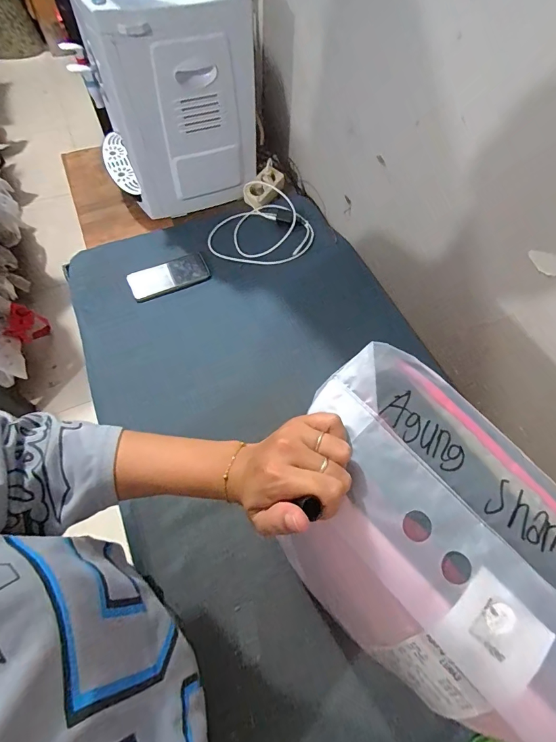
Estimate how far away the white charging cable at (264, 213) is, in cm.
90.2
